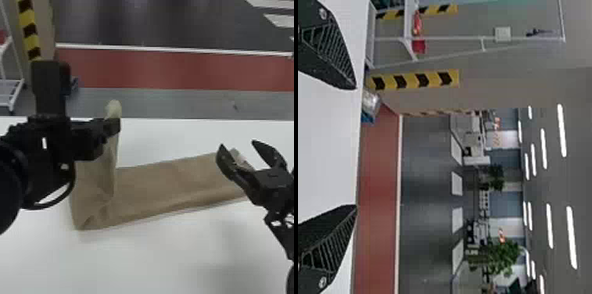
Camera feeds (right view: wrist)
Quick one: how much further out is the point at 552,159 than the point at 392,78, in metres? 4.89
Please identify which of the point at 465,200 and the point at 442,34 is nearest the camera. point at 442,34
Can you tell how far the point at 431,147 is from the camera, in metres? 4.63
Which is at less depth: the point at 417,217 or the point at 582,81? point at 582,81
